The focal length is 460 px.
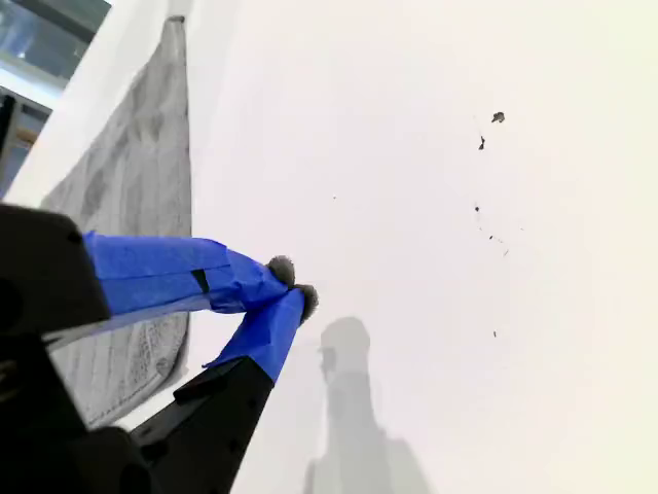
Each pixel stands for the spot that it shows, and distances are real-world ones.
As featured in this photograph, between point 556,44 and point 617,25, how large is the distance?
0.054 feet

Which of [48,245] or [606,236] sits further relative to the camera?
[606,236]

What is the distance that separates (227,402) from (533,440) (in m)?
0.07

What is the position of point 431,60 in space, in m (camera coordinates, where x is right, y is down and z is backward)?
(0.037, -0.070, -0.176)

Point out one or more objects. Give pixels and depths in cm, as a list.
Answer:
- towel (144, 185): 36.9 cm

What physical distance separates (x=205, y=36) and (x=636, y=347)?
14.23 inches

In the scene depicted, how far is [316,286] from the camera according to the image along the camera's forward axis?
0.612 feet

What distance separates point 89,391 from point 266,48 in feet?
0.82

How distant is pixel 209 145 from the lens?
0.30 m

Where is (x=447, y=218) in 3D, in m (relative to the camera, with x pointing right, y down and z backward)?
(0.037, -0.009, -0.150)

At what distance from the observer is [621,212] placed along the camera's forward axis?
0.11m

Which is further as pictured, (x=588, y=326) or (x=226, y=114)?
(x=226, y=114)

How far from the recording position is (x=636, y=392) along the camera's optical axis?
10.2 cm

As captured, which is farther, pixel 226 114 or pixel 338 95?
pixel 226 114

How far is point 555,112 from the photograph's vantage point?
0.439 ft

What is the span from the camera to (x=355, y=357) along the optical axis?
6.37 inches

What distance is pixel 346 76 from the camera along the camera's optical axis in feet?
0.70

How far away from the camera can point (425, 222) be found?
0.16 m
